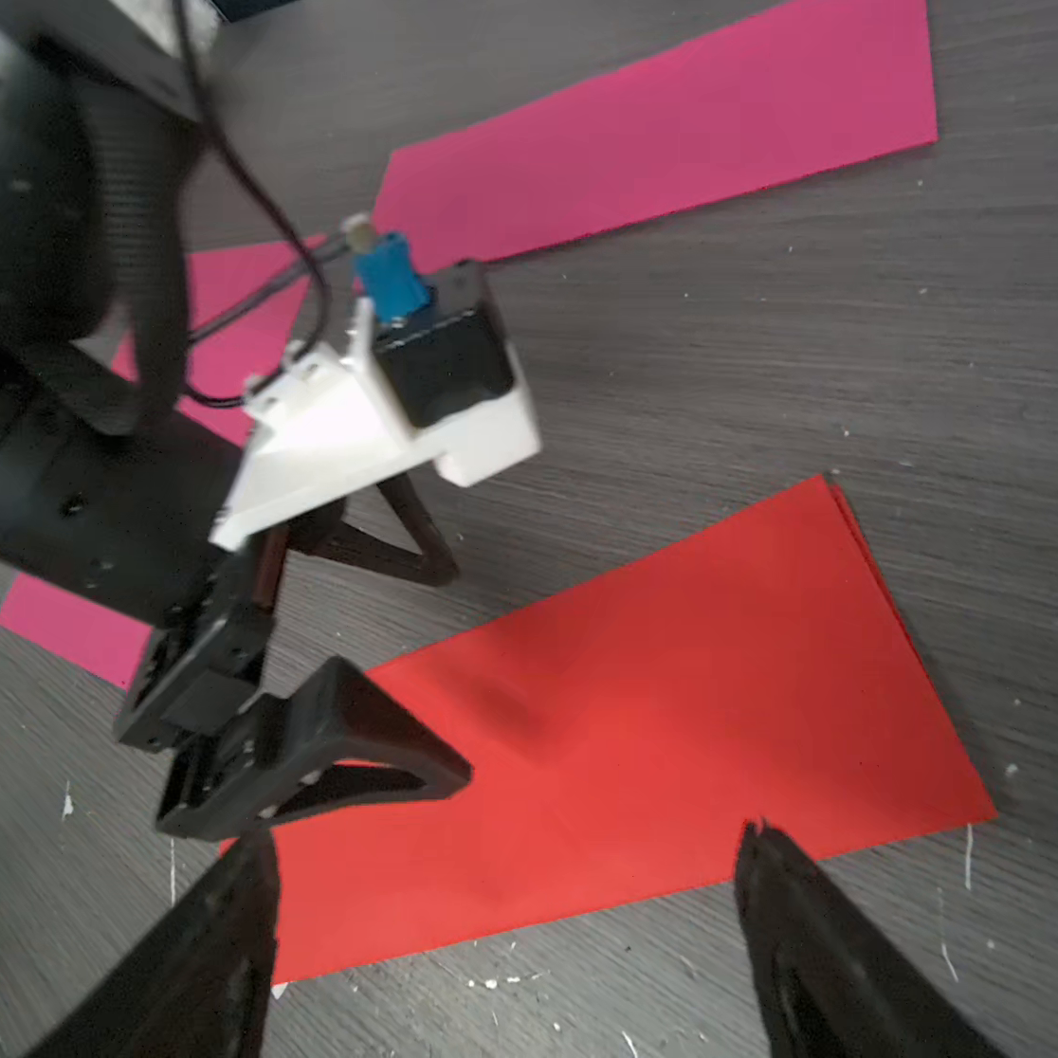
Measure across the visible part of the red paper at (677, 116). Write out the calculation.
True size ≈ 30.2 cm
Edge pixels: (377, 199), (929, 47)
Apparent size = √((929 - 377)² + (199 - 47)²) = 573 px
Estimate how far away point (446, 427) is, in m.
0.155
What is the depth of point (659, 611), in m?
0.240
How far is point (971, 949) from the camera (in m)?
0.170
